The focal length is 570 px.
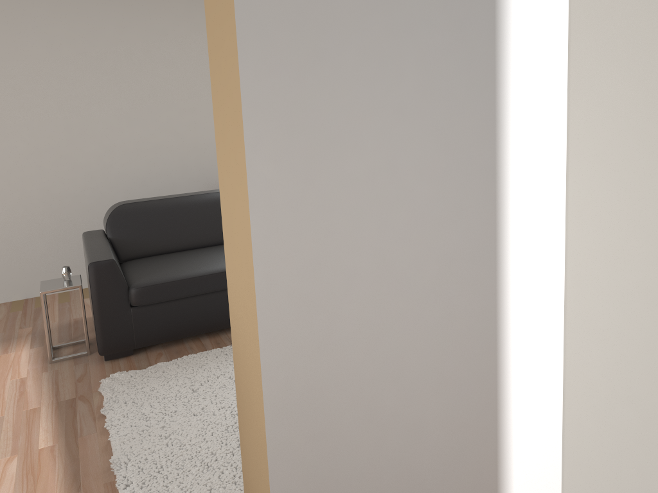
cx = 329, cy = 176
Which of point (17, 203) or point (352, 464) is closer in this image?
point (352, 464)

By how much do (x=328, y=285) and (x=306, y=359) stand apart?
182 mm

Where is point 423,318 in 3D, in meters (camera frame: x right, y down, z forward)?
(0.25, 0.37, 1.48)

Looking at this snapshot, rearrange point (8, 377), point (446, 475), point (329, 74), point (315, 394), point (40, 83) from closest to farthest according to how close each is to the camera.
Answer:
point (329, 74), point (315, 394), point (446, 475), point (8, 377), point (40, 83)

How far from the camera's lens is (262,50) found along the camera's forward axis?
120 cm

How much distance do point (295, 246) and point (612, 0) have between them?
2.99 ft

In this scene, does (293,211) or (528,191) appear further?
(528,191)

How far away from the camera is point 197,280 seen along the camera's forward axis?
11.9 ft

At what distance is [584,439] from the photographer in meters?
0.59

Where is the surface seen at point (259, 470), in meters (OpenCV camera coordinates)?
(-0.17, 0.73, 1.41)

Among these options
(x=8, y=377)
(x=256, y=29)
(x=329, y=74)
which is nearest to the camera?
(x=256, y=29)

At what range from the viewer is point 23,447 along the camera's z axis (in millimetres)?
2672

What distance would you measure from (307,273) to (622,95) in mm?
915

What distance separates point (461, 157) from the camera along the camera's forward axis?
4.81 ft

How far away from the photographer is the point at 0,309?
14.7 feet

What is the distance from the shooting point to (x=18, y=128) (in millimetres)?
4530

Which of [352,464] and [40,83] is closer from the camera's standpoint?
[352,464]

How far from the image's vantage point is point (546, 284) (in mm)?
1654

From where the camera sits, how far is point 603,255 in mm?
543

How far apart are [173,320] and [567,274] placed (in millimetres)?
3364

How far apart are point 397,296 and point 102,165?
4.02 m

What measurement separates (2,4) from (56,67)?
0.59 m

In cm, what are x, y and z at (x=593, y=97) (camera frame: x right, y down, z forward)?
(25, -8, 53)
